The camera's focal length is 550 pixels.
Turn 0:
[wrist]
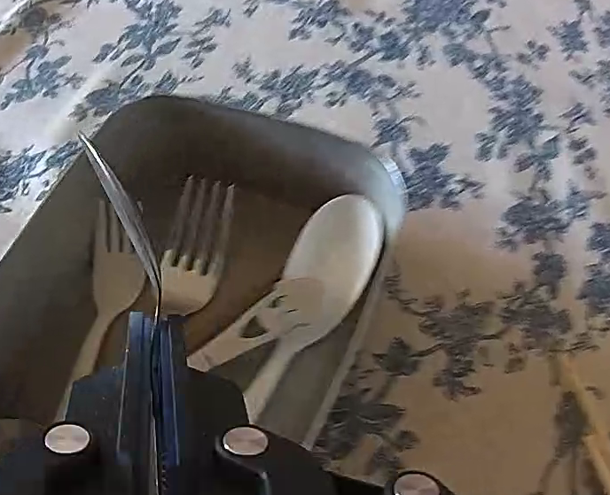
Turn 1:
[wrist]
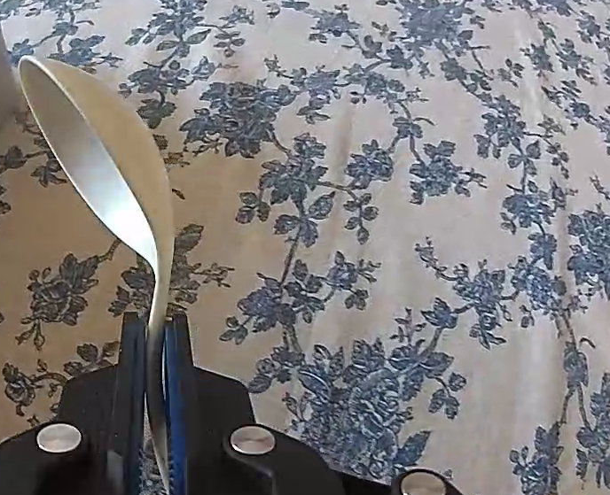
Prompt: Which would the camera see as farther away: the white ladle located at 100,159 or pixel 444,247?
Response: pixel 444,247

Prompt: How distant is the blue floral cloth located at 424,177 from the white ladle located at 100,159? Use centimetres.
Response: 20.5

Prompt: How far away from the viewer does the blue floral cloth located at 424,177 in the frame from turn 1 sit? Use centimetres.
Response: 29.8

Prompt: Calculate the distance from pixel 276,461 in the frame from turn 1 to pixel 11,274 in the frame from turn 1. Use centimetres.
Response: 19.1

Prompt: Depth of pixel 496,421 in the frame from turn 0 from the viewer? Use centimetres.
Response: 20.1

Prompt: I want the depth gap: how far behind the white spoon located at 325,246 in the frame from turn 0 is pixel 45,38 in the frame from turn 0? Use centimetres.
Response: 10.7

